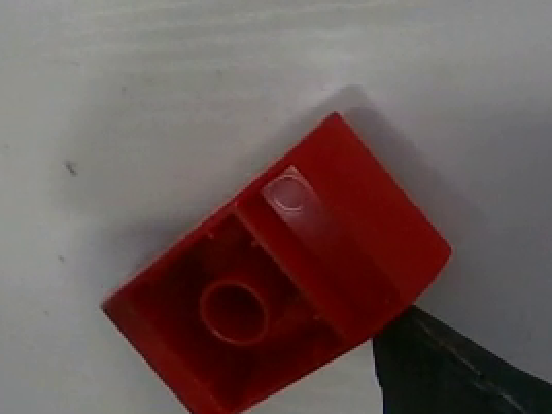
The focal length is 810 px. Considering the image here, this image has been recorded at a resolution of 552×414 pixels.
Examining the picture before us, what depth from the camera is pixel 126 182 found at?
0.532ft

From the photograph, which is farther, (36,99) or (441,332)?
(36,99)

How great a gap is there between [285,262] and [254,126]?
30 millimetres

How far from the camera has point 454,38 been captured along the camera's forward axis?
5.23 inches

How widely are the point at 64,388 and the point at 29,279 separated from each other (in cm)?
2.9

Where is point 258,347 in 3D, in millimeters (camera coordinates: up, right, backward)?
(-26, -4, -151)

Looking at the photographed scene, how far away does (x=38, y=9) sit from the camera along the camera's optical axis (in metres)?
0.154

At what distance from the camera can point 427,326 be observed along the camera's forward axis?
5.17 inches

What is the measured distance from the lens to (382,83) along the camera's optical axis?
13.9cm

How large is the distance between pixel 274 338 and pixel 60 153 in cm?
5.9

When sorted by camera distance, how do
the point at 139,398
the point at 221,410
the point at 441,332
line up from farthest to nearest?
the point at 139,398, the point at 221,410, the point at 441,332

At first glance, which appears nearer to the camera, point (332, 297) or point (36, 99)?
point (332, 297)

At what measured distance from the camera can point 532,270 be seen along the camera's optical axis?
14.3 centimetres

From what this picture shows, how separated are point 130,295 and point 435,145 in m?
0.060

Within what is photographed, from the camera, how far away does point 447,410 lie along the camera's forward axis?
0.113 metres

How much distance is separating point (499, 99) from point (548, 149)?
0.011 metres

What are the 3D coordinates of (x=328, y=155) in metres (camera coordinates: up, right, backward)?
(0.008, 0.008, -0.135)

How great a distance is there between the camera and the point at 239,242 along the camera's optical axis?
0.471ft

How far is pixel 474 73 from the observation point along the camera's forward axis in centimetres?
13.4

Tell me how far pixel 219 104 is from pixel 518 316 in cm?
6.5

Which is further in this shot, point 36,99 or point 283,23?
point 36,99

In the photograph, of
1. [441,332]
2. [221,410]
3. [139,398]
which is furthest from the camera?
[139,398]

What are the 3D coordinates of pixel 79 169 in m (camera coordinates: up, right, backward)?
(0.008, -0.041, -0.165)
